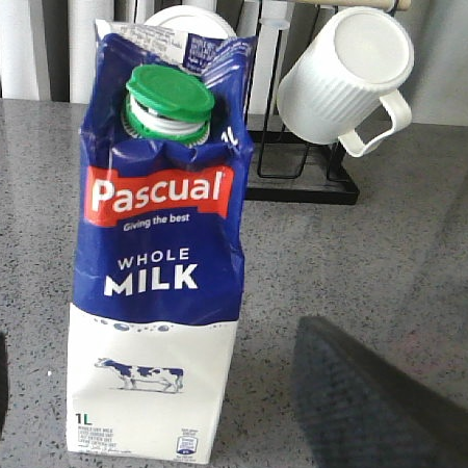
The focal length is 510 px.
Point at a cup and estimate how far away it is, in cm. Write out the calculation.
Position in the image: (354, 67)
Edge pixels: (308, 48), (407, 125)
Size in pixels = √((407 − 308)² + (125 − 48)²) = 125 px
Physical size ≈ 9.9 cm
Depth = focal length × physical size / size in pixels = 510 × 9.9 / 125 = 40.4 cm
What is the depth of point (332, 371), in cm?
9.2
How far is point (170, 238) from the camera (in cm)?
18.6
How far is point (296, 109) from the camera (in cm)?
45.2
